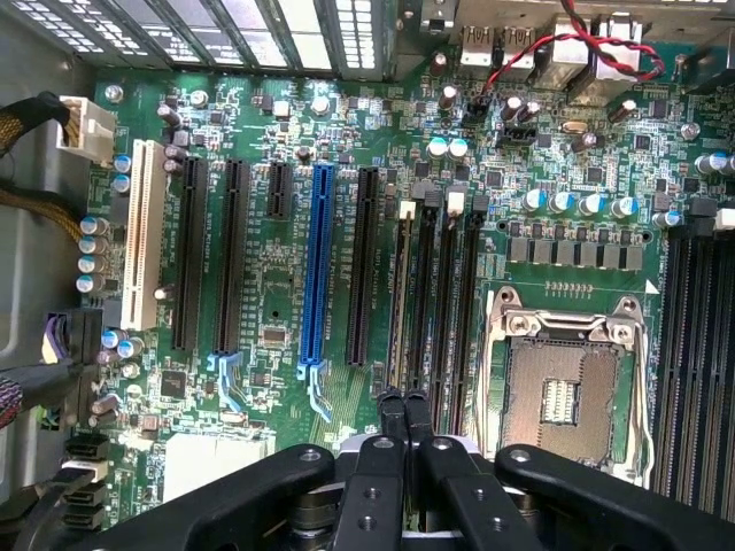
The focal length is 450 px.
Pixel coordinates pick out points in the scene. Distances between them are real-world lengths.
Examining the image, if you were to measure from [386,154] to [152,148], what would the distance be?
4.13 inches

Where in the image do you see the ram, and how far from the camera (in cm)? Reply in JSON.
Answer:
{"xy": [402, 299], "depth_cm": 20.8}

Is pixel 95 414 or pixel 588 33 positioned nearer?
pixel 588 33

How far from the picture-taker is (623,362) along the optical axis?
207mm

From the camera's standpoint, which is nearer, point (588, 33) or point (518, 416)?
point (588, 33)

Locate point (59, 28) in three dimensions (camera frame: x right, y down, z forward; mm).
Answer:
(-125, -103, 182)

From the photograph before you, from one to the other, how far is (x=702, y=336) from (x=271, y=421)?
20.1cm

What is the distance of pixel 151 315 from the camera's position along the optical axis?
0.683 ft

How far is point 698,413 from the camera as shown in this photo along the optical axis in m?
0.205

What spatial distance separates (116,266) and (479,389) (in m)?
0.181

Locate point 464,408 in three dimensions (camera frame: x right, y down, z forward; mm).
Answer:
(45, 59, 207)

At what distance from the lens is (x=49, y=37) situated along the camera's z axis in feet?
0.621

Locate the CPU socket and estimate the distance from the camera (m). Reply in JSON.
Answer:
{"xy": [564, 380], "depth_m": 0.206}

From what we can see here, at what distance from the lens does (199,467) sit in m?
0.210

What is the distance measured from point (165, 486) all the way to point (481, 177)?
206 mm

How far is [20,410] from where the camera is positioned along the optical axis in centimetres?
14.8

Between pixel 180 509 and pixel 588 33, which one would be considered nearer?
pixel 180 509

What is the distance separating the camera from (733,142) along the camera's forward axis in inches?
8.06

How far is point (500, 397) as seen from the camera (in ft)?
0.683
